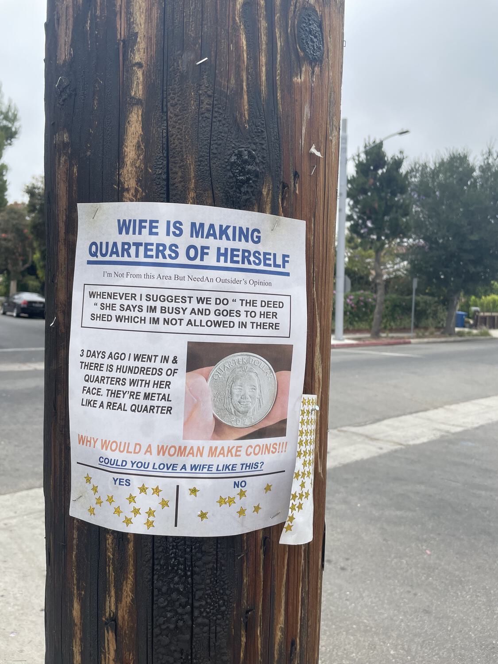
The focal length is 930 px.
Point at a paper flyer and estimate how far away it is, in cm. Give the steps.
Location: (186, 367)
Edge pixels: (180, 534), (191, 205)
Size in the image = sqrt((191 - 180)**2 + (534 - 205)**2) = 329 px
Real size ~ 27.9 cm
Distance = focal length * real size / size in the image = 930 * 27.9 / 329 = 78.9 cm
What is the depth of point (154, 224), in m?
0.782
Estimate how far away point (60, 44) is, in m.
0.792
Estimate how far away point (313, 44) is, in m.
0.796
